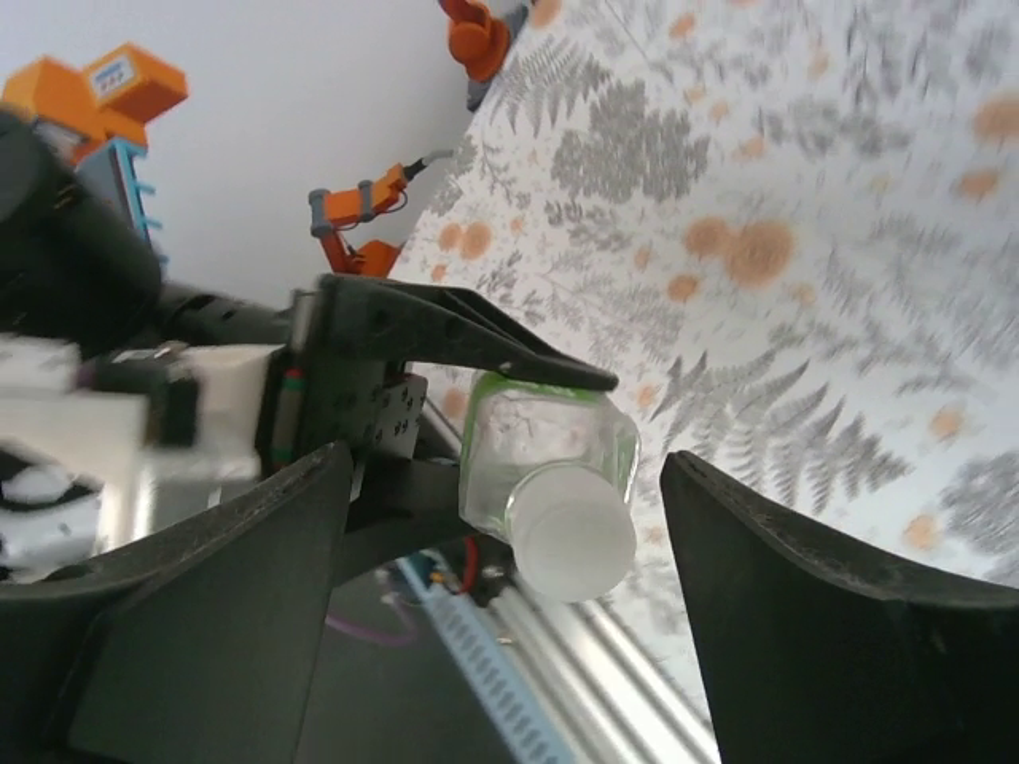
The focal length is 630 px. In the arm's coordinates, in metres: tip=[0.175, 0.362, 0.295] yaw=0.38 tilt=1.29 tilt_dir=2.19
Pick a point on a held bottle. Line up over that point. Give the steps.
Held bottle: at (570, 529)
Where the gripper would land: (561, 473)
Gap right in the image ≈ 0.004 m
Gap up in the image ≈ -0.014 m
Image right, in the arm's axes = (cos(yaw), sin(yaw)) = (cos(0.38), sin(0.38)) = (0.929, 0.371)
Image up, in the arm's axes = (-sin(yaw), cos(yaw)) = (-0.371, 0.929)
Move = gap right * image right + gap up * image up = 0.004 * (0.929, 0.371) + (-0.014) * (-0.371, 0.929) = (0.009, -0.012) m
Goal = tip + move = (0.175, 0.362) + (0.009, -0.012) = (0.184, 0.350) m
Length of the move = sqrt(0.009^2 + (-0.012)^2) = 0.015 m
Lined up before moving (within 0.02 m)? 0.015 < 0.02, so yes
